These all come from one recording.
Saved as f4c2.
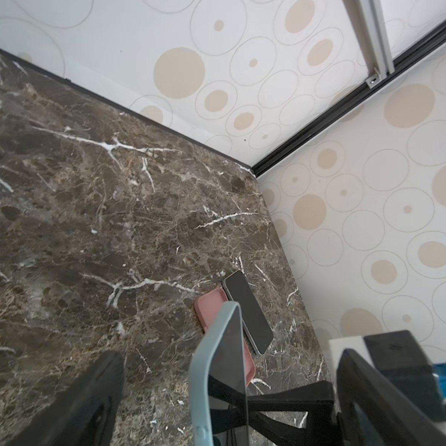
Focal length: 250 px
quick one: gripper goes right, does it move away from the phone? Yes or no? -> No
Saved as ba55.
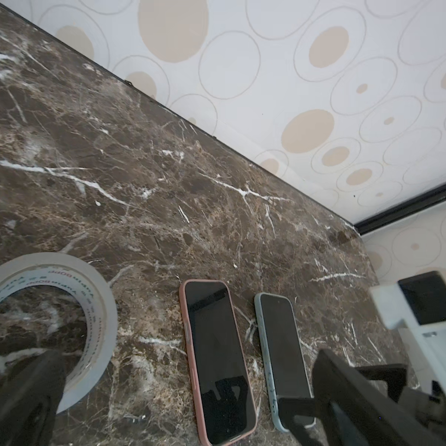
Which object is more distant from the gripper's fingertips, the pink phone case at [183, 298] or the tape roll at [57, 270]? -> pink phone case
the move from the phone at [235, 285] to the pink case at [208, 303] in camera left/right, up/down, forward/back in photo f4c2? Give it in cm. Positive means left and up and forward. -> [4.8, -1.2, -7.4]
